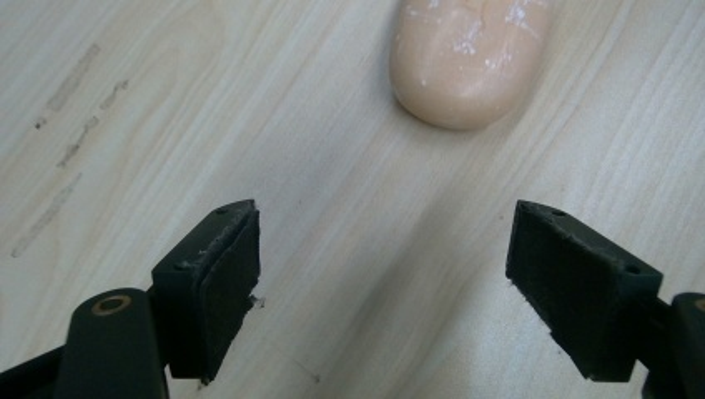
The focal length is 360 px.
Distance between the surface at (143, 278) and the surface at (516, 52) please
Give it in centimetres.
~17.7 centimetres.
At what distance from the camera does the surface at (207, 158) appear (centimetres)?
~16.3 centimetres.
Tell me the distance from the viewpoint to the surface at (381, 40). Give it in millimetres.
~164 millimetres.
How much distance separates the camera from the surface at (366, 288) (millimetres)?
~147 millimetres.
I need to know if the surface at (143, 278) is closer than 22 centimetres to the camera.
Yes.
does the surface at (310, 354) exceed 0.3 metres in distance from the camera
No.
